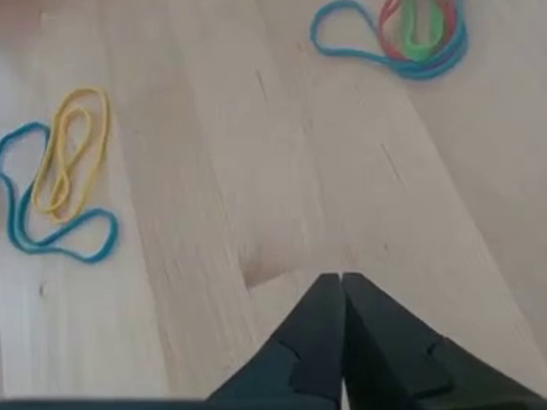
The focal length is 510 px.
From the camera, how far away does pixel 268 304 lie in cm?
20.8

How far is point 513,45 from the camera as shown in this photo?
8.04 inches

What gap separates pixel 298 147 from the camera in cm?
22.9

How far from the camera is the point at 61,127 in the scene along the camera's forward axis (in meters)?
0.301

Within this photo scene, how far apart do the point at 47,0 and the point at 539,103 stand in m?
0.320

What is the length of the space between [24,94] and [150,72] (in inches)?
3.91

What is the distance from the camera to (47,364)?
0.804 ft

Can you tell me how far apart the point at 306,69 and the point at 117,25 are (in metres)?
0.138

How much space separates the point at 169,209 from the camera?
24.7 centimetres

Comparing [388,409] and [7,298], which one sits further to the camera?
[7,298]

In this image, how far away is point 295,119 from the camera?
0.772ft

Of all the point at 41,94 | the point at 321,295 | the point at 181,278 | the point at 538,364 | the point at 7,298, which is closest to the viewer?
the point at 321,295

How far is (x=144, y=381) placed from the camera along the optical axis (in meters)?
0.220

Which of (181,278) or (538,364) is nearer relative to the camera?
(538,364)

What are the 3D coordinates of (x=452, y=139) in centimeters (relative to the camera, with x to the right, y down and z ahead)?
(7.2, -2.6, 20.1)

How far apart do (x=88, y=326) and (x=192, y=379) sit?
6.5 cm

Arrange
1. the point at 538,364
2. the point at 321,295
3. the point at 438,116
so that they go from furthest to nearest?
the point at 438,116 → the point at 538,364 → the point at 321,295

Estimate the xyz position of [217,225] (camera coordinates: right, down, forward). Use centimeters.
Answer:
(-2.5, 0.9, 23.3)

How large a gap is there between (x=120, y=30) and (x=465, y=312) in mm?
253

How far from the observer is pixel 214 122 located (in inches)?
10.03

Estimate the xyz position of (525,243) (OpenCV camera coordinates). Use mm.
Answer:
(90, 14, 177)

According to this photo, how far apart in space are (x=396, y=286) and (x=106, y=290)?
14.0 centimetres

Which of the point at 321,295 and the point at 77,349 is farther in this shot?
the point at 77,349
